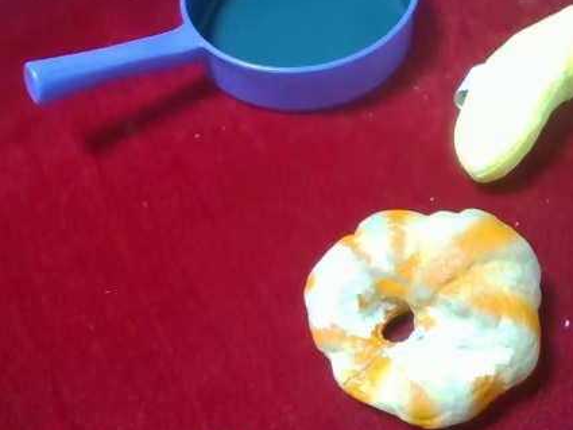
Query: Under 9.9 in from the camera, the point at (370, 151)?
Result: No.
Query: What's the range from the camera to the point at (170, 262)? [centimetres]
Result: 42.7
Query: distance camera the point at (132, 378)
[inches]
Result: 15.4
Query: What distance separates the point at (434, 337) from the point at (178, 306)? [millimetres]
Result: 130
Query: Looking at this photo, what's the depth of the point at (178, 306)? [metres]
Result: 0.411
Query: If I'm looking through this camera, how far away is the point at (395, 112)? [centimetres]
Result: 47.6
